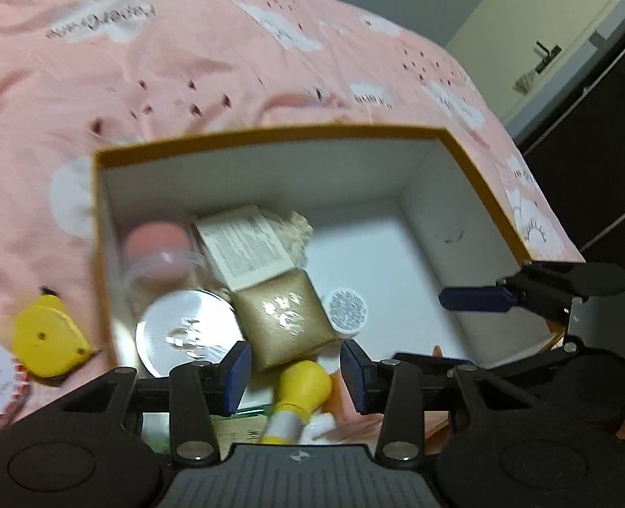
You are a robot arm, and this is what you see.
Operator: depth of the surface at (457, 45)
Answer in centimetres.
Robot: 205.2 cm
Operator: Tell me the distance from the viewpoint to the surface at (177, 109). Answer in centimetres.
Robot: 31.6 cm
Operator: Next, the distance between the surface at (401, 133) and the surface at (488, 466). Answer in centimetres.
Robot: 28.6 cm
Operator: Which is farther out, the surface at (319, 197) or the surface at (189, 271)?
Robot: the surface at (319, 197)
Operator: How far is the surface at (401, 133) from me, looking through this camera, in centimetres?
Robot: 29.1 cm
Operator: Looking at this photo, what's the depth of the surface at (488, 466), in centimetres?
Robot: 4.9 cm
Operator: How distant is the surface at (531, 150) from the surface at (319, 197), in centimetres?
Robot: 210.5 cm
